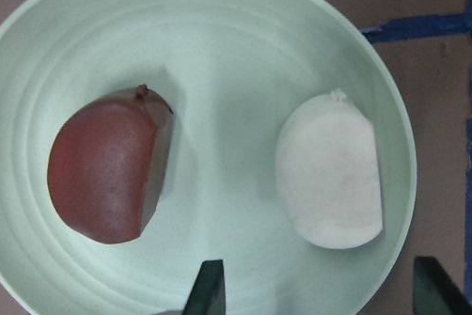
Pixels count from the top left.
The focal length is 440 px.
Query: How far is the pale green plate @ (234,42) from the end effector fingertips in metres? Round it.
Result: Approximately 0.10m
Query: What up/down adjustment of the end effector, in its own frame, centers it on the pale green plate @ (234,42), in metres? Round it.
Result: 0.09m up
